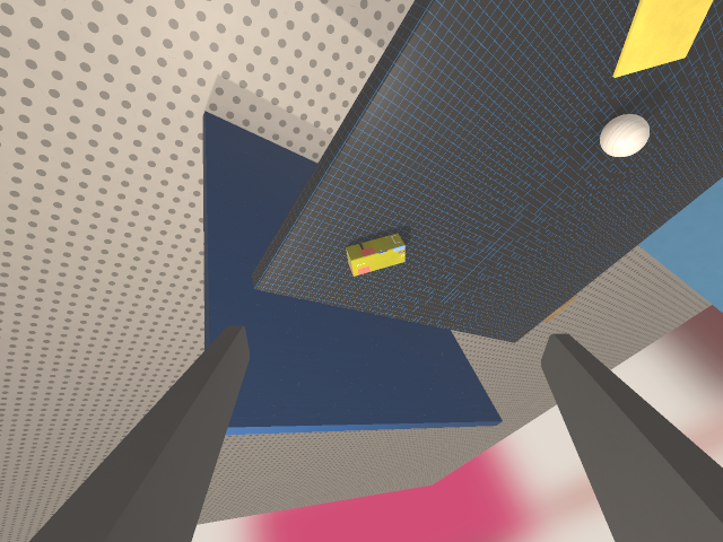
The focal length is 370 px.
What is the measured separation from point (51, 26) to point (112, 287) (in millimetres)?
874

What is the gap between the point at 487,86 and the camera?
1.175 ft

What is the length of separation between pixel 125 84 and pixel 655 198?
1.22 meters

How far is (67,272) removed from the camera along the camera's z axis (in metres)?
1.31

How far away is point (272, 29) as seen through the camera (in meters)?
0.98

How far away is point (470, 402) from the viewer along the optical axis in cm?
77.9

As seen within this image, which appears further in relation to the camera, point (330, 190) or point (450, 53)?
point (330, 190)

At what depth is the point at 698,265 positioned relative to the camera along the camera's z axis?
1768 mm

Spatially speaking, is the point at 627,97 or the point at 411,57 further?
the point at 627,97

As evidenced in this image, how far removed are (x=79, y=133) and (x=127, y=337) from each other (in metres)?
0.93

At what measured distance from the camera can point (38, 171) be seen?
3.460ft

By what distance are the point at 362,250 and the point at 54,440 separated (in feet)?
8.08

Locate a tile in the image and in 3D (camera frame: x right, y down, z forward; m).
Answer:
(661, 33), at (0.304, -0.241, 0.371)

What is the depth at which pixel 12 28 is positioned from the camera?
83.7 cm

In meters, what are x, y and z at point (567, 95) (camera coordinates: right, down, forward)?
(0.222, -0.189, 0.393)

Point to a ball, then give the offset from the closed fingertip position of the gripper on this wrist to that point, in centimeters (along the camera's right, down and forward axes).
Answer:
(625, 136), offset (28.4, -17.5, 28.7)

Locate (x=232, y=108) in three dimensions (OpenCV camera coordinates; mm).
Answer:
(-387, -485, 1092)

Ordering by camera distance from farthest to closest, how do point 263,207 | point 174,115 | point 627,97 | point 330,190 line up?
point 174,115 > point 263,207 > point 627,97 > point 330,190

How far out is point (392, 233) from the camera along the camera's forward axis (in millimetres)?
459

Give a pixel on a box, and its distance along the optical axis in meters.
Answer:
[375,254], 0.440 meters
